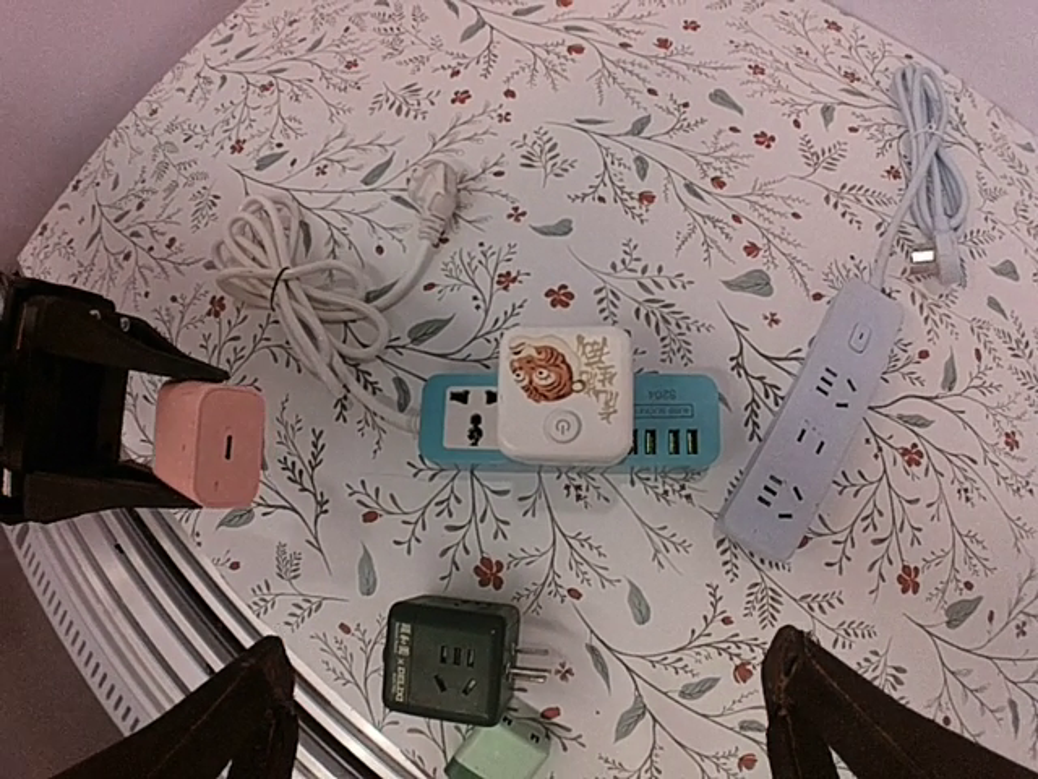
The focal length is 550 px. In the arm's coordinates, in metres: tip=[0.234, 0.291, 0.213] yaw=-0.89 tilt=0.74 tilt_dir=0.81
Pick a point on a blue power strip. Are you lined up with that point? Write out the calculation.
Blue power strip: at (675, 434)
Going straight down, the gripper lands at: (573, 594)
Offset right in the image: about 0.056 m
Offset up in the image: about 0.081 m
Image right, in the arm's axes = (cos(yaw), sin(yaw)) = (cos(-0.89), sin(-0.89)) = (0.629, -0.777)
Image up, in the arm's axes = (-sin(yaw), cos(yaw)) = (0.777, 0.629)
Move = offset right * image right + offset up * image up = 0.056 * (0.629, -0.777) + 0.081 * (0.777, 0.629) = (0.098, 0.007) m
New position = tip + move = (0.234, 0.291) + (0.098, 0.007) = (0.332, 0.298) m
Length of the move = sqrt(0.098^2 + 0.007^2) = 0.098 m
Lined up (within 0.02 m)? 0.098 >= 0.02, so no
